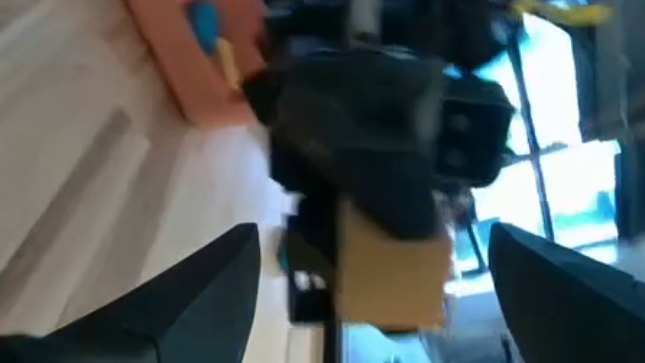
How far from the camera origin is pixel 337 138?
0.148 m

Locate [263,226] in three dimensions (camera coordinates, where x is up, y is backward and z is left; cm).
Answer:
(-5.3, -56.4, 6.9)

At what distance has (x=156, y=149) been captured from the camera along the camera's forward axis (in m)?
0.409

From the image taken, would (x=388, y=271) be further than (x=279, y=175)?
No

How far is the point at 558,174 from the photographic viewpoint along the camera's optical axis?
3595mm

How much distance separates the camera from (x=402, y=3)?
0.183 meters

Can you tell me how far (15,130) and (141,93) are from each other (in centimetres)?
13.6

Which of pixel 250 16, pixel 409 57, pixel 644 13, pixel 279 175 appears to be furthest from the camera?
pixel 644 13

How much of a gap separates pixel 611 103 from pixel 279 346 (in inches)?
137.11

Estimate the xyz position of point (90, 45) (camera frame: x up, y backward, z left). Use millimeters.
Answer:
(106, -364, 180)

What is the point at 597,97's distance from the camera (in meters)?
3.198

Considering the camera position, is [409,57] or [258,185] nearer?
[409,57]

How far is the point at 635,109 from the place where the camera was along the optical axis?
10.540ft

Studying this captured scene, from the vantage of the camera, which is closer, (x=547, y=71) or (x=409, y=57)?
(x=409, y=57)

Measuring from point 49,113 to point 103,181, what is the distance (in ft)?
0.191

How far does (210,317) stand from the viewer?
0.077m

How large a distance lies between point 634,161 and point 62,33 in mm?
4015

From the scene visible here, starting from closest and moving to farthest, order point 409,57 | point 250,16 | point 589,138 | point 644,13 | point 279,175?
point 409,57 → point 279,175 → point 250,16 → point 644,13 → point 589,138

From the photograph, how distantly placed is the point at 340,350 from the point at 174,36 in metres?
0.441

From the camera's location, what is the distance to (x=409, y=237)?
0.425 ft

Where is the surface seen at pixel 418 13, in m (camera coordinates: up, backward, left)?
(0.067, -0.183, -0.038)

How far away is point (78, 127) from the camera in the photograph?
33.2cm

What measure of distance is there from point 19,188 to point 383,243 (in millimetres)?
240
